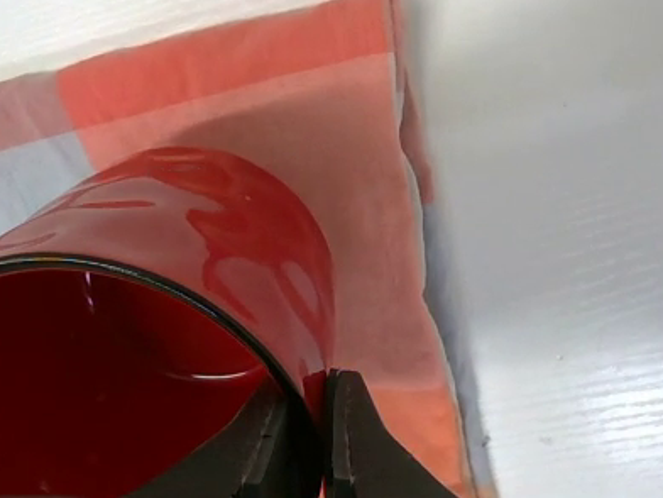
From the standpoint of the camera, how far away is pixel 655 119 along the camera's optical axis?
19.8cm

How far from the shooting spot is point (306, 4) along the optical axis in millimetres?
205

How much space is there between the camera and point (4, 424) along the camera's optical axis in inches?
6.26

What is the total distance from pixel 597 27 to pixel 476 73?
0.036 meters

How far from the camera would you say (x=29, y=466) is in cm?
15.9

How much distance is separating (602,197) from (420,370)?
7.9 cm

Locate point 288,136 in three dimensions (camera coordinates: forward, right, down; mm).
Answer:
(211, -13, -35)

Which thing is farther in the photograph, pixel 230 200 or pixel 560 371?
pixel 560 371

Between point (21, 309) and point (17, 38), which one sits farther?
point (17, 38)

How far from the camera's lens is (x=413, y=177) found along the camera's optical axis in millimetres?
207

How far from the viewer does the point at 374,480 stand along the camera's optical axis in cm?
8.3

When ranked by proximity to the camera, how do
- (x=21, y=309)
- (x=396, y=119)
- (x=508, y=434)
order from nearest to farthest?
(x=21, y=309)
(x=396, y=119)
(x=508, y=434)

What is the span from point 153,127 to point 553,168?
0.127 meters

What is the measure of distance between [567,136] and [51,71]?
0.165 metres

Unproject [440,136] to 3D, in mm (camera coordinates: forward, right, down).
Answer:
(208, 34, -35)

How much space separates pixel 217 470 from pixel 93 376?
11.8 cm

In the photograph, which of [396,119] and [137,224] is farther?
[396,119]

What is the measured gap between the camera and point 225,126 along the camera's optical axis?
0.213m

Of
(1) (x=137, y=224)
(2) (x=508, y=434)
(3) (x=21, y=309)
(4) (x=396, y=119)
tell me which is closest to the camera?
(1) (x=137, y=224)

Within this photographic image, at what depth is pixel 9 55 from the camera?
0.222 metres

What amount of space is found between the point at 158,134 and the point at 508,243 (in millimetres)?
118

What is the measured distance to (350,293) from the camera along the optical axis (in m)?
0.220

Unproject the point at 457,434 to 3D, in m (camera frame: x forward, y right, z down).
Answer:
(0.221, 0.043, 0.063)
